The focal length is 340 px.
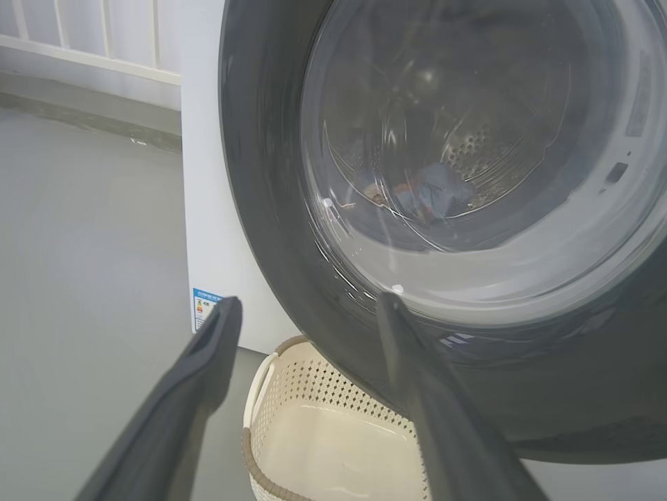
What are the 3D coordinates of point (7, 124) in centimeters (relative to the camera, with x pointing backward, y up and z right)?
(-107.2, 44.0, -113.5)

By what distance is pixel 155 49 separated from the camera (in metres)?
0.975

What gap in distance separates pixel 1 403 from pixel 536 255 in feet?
2.436

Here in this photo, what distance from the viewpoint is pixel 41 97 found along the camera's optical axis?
104.5 centimetres

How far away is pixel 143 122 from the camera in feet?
3.398

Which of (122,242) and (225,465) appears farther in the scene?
(122,242)

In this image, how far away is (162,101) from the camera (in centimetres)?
111.1

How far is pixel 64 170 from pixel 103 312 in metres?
0.582

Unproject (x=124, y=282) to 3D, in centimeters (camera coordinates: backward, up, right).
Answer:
(-66.3, -6.6, -42.1)

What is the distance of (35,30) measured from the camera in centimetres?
99.5

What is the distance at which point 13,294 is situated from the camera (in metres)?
0.581

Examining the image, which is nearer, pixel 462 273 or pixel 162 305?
pixel 462 273

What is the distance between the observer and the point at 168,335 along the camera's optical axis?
1.932 feet

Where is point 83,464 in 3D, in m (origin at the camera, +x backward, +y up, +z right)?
(-0.408, -0.273, -0.317)

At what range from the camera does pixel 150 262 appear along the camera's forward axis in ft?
2.359

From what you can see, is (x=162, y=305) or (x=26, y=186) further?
(x=26, y=186)

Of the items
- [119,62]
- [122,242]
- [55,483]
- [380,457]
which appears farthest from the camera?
[119,62]

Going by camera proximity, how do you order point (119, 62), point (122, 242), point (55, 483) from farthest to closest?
point (119, 62)
point (122, 242)
point (55, 483)

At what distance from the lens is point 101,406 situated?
471mm

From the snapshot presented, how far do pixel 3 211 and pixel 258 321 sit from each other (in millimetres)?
727

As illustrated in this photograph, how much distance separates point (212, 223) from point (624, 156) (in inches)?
18.47

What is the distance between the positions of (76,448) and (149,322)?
224 mm

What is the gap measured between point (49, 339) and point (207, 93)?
49.9 centimetres
